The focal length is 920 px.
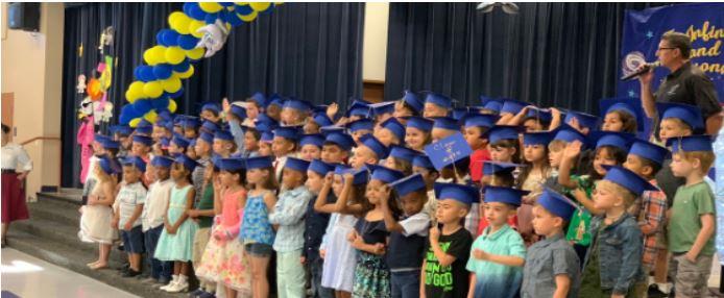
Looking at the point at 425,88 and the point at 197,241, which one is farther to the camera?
the point at 425,88

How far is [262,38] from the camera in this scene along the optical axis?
1134cm

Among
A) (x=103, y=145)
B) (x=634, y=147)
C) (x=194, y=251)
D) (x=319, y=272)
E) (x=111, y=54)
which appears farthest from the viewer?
(x=111, y=54)

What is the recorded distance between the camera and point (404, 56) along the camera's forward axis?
10820mm

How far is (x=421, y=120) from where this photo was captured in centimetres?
564

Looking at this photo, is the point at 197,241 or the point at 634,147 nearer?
the point at 634,147

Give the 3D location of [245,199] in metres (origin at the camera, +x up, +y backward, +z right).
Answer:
(-0.34, -6.14, -0.78)

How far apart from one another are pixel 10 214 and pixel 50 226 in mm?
456

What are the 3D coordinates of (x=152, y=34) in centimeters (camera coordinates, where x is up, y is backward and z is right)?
(149, -1198, -272)

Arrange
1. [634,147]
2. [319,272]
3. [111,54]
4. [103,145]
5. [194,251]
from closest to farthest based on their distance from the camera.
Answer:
[634,147] → [319,272] → [194,251] → [103,145] → [111,54]

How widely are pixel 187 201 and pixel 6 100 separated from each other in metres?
9.12

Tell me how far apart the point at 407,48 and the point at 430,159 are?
6006mm

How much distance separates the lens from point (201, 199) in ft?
22.4

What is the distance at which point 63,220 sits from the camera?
11.0 meters

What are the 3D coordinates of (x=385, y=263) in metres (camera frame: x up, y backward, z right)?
(-0.62, -5.01, 0.13)

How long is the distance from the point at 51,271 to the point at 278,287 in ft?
13.0

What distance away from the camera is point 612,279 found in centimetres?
398

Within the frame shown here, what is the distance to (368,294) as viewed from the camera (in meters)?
4.98

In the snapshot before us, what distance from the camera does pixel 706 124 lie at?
191 inches

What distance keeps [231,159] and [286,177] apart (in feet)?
2.08

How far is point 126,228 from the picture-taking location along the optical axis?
25.0 feet

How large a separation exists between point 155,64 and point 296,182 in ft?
13.3

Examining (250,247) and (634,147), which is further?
(250,247)
